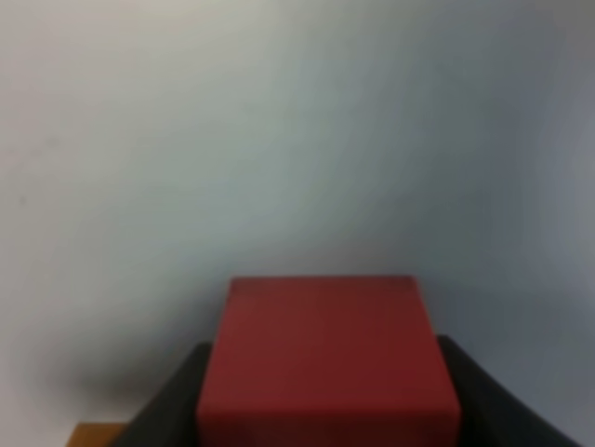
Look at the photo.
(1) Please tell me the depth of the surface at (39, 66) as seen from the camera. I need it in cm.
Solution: roughly 10cm
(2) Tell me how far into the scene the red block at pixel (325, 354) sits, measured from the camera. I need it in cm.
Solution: roughly 10cm
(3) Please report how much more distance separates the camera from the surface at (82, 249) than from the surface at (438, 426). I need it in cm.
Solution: roughly 3cm
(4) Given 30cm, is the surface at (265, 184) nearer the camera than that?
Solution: yes
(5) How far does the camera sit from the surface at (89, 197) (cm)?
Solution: roughly 11cm
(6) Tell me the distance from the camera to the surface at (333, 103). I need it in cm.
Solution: roughly 10cm
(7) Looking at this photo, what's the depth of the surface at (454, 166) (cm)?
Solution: roughly 11cm
